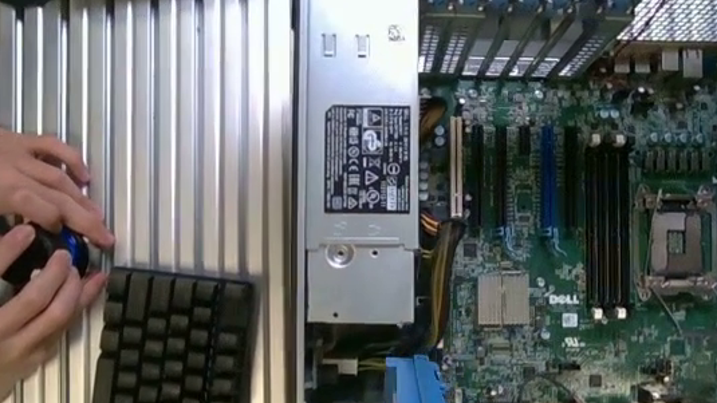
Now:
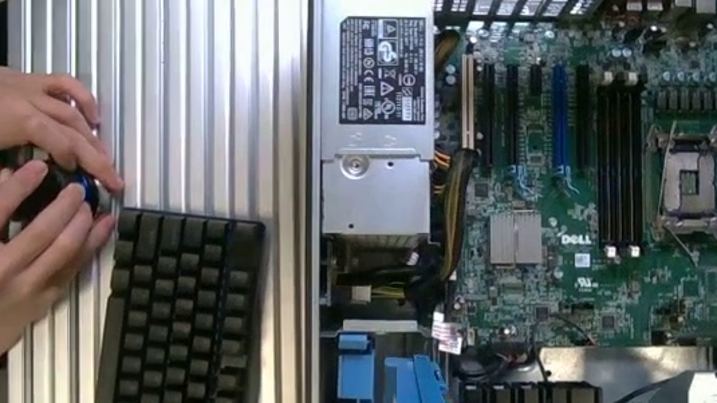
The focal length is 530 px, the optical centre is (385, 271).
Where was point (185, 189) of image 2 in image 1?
[175, 246]
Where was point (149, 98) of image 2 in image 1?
[139, 155]
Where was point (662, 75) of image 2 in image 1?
[650, 136]
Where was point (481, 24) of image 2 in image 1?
[471, 84]
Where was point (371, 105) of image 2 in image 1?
[356, 194]
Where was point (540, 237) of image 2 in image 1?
[528, 298]
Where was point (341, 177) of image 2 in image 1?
[326, 266]
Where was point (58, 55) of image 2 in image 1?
[48, 113]
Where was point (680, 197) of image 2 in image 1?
[667, 257]
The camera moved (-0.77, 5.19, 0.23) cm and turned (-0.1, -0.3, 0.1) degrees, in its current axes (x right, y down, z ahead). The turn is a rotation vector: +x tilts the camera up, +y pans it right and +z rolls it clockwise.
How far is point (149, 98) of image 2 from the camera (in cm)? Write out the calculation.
Same point in image 1: (139, 155)
Lens distortion: small
With the camera's turn undone = (139, 155) rotated by (0.1, 0.3, -0.1) degrees = (142, 155)
Shift in y = 155 - 98 = 57 px
Pixels from centre = 155 - 271 = -116 px
Depth = (focal length * move down - pixels from centre * move ahead) / shift = (530 * 5.19 - (-116) * 0.23) / 57 = (2750.7 - (-26.68)) / 57 = 2777.38 / 57 = 48.7 cm
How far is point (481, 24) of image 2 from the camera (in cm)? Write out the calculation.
Same point in image 1: (471, 84)
Lens distortion: small
With the camera's turn undone = (471, 84) rotated by (0.1, 0.3, -0.1) degrees = (474, 83)
Shift in y = 83 - 24 = 59 px
Pixels from centre = 83 - 271 = -188 px
Depth = (focal length * move down - pixels from centre * move ahead) / shift = (530 * 5.19 - (-188) * 0.23) / 59 = (2750.7 - (-43.24)) / 59 = 2793.94 / 59 = 47.4 cm
